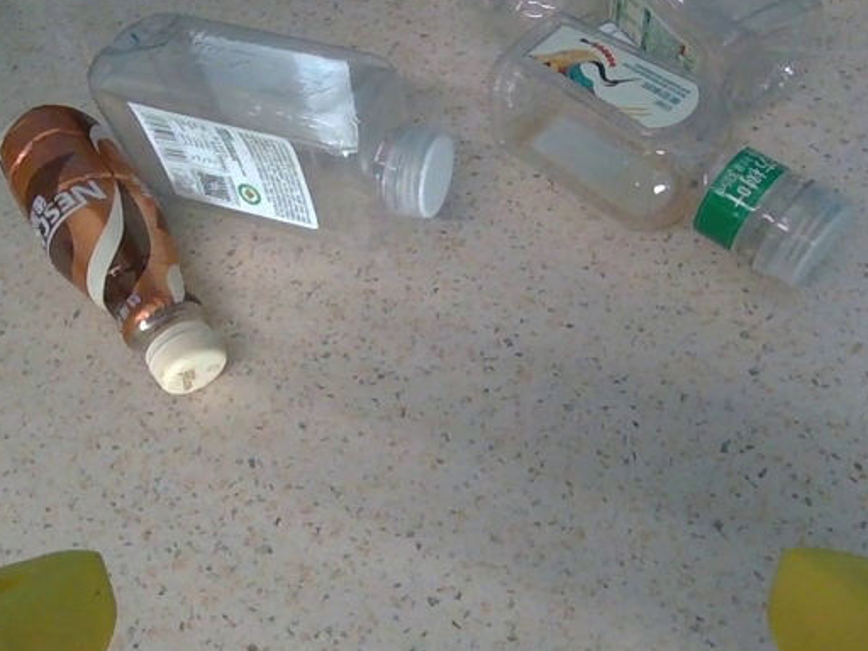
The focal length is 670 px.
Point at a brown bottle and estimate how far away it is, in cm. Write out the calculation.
Location: (95, 229)
Opposite edges: (70, 280), (162, 216)
Span in the image = sqrt((162 - 70)^2 + (280 - 216)^2) = 112 px
Real span: about 5.1 cm
Depth = focal length * real span / span in the image = 670 * 5.1 / 112 = 30.5 cm
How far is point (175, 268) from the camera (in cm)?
31.2
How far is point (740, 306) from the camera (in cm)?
28.9
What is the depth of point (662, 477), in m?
0.258
